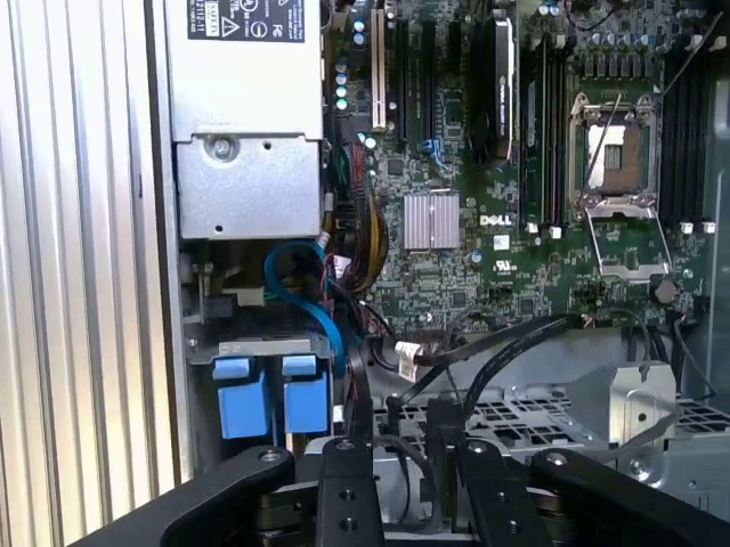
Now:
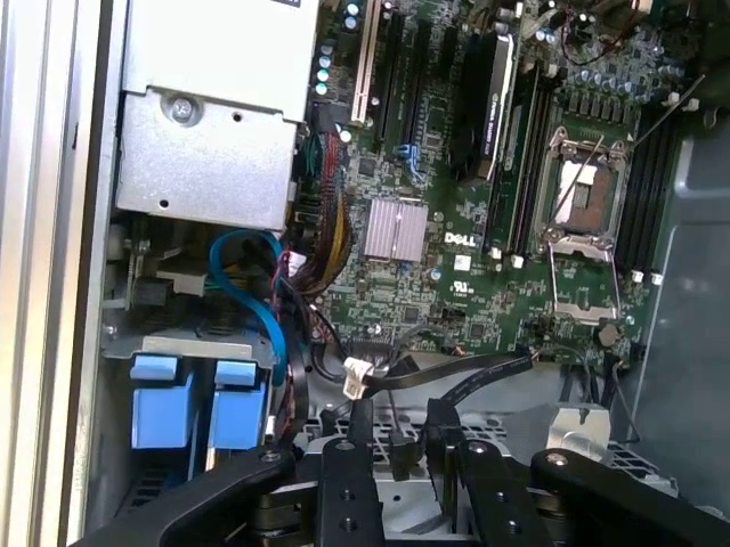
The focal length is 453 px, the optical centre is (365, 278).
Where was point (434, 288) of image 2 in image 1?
[477, 271]
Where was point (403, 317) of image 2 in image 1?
[451, 302]
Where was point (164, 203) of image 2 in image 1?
[219, 228]
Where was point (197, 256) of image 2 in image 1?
[255, 272]
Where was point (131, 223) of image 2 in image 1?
[196, 250]
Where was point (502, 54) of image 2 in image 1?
[502, 38]
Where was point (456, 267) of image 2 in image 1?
[496, 247]
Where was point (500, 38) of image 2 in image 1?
[498, 23]
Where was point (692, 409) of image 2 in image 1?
out of view
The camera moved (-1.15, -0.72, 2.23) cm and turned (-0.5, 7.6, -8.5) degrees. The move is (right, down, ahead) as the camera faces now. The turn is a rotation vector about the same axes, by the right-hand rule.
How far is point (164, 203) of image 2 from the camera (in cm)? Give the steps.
Match in image 1: (219, 228)
Lens distortion: small
With the camera's turn undone = (219, 228) rotated by (0.5, -7.6, 8.5) degrees = (159, 194)
Parallax in y = 194 − 203 = -9 px, too small to triangulate
Depth by eye ≈ 17.0 cm
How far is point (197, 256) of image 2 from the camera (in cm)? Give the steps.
Match in image 1: (255, 272)
Lens distortion: small
With the camera's turn undone = (255, 272) rotated by (0.5, -7.6, 8.5) degrees = (192, 246)
Parallax in y = 246 − 256 = -10 px
Pixels from centre = 246 − 278 = -32 px
Depth = (focal length × move down − pixels from centre × move ahead) / parallax = (453 × (-0.72) − (-32) × 2.23) / (-10) = (-326.16 − (-71.36)) / (-10) = -254.8 / (-10) = 25.5 cm
